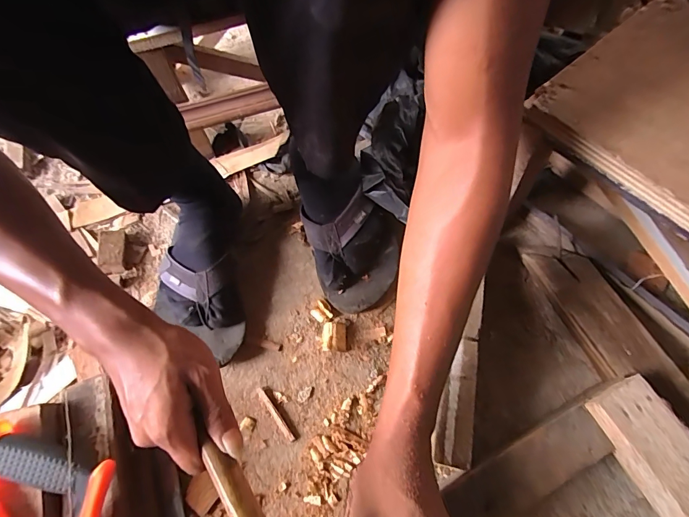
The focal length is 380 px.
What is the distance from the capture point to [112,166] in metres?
0.318

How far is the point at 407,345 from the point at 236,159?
468 mm

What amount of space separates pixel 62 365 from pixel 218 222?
0.268 m

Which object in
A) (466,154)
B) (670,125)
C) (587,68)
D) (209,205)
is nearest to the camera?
(466,154)

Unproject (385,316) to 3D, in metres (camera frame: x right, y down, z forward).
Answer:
(0.053, 0.074, 0.488)

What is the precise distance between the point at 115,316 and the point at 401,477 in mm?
251

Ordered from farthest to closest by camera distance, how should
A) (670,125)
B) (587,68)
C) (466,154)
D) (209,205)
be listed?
(209,205), (587,68), (670,125), (466,154)

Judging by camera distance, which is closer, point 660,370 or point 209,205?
point 660,370

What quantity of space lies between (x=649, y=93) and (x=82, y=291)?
0.496 metres

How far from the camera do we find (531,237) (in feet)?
1.742

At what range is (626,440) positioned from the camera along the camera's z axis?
1.136 ft

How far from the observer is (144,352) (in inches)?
11.13

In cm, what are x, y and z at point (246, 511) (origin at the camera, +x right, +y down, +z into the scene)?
(-6.8, 17.3, 26.2)

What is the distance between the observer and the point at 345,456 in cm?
41.7

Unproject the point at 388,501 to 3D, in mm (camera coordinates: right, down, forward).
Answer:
(34, 187, 293)

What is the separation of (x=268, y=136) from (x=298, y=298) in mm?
342

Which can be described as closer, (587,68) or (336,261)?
(587,68)

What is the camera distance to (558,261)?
1.529 ft

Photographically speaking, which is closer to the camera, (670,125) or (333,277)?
(670,125)

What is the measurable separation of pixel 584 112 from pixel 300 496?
463 mm

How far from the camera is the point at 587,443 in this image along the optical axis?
365mm

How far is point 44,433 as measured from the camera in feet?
1.265

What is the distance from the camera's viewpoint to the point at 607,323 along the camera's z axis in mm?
429
